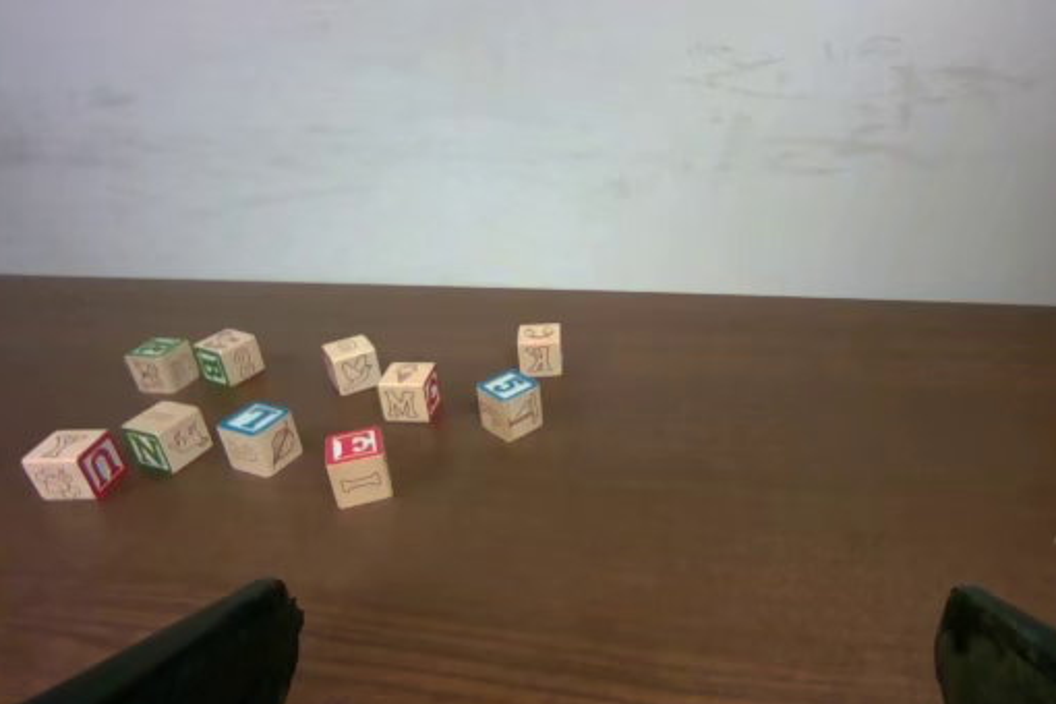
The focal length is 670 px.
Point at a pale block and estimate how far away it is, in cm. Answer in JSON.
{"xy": [166, 431], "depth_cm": 39.2}
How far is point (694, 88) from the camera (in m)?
0.539
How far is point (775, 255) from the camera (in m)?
0.599
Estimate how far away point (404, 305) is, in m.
0.611
